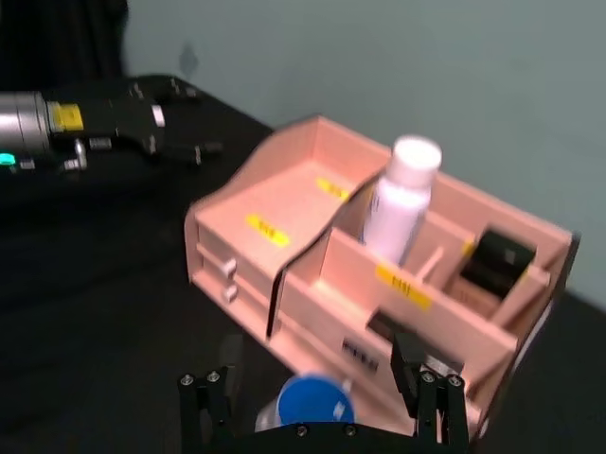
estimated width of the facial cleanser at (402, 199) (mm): 39
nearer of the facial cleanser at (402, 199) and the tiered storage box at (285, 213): facial cleanser
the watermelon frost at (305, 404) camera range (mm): 249
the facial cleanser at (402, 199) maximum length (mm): 97
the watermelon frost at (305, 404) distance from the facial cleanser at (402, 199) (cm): 15.8
